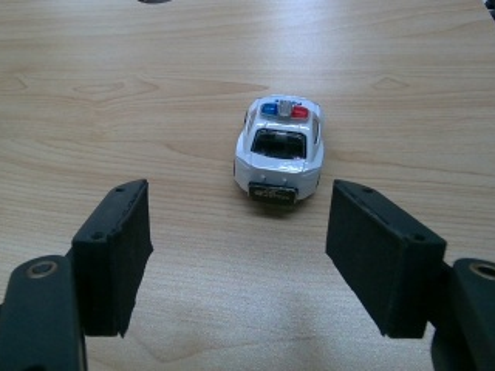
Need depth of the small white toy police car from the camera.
~15.2 cm.
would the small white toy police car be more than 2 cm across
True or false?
True.
